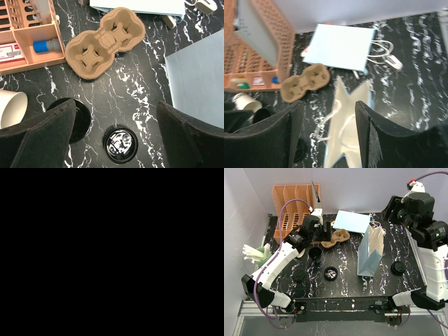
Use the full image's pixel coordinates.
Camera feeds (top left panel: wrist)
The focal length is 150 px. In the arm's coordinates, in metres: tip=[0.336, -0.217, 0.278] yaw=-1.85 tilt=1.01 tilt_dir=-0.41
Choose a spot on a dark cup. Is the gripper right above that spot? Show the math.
Dark cup: pixel (79, 119)
Spot straight below the gripper: (96, 103)
Gap right in the picture ≈ -0.040 m
Gap up in the picture ≈ -0.030 m
Picture right, in the arm's axes = (cos(yaw), sin(yaw)) = (cos(-1.85), sin(-1.85)) = (-0.276, -0.961)
Picture up, in the arm's axes = (-sin(yaw), cos(yaw)) = (0.961, -0.276)
Move = gap right × picture right + gap up × picture up = -0.040 × (-0.276, -0.961) + (-0.030) × (0.961, -0.276) = (-0.018, 0.047) m
New position = tip + move = (0.336, -0.217) + (-0.018, 0.047) = (0.318, -0.170) m
Length of the move = √((-0.018)² + 0.047²) = 0.050 m
Lined up (within 0.02 m)? 0.050 ≥ 0.02, so no
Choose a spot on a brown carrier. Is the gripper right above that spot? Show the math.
Brown carrier: pixel (105, 43)
Spot straight below the gripper: (96, 103)
Gap right in the picture ≈ 0.015 m
Gap up in the picture ≈ 0.145 m
Picture right, in the arm's axes = (cos(yaw), sin(yaw)) = (cos(-1.85), sin(-1.85)) = (-0.276, -0.961)
Picture up, in the arm's axes = (-sin(yaw), cos(yaw)) = (0.961, -0.276)
Move = gap right × picture right + gap up × picture up = 0.015 × (-0.276, -0.961) + 0.145 × (0.961, -0.276) = (0.135, -0.054) m
New position = tip + move = (0.336, -0.217) + (0.135, -0.054) = (0.471, -0.271) m
Length of the move = √(0.135² + (-0.054)²) = 0.145 m
Lined up (within 0.02 m)? 0.145 ≥ 0.02, so no
